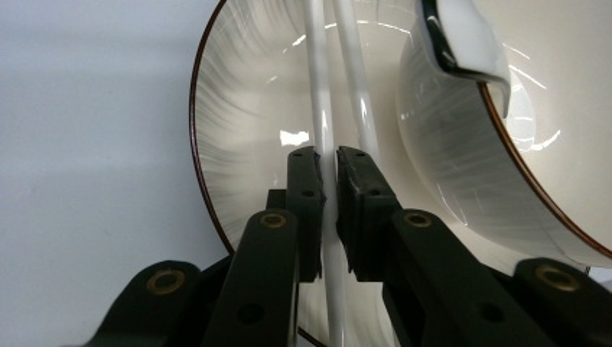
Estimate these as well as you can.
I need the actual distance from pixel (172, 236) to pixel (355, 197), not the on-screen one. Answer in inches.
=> 2.9
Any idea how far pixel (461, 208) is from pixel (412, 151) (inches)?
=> 1.0
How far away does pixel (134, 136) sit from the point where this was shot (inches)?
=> 4.7
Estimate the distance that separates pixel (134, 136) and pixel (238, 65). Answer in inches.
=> 1.9
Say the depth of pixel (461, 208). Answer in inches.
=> 4.0
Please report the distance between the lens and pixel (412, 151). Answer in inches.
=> 4.3
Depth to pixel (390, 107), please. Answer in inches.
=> 6.0
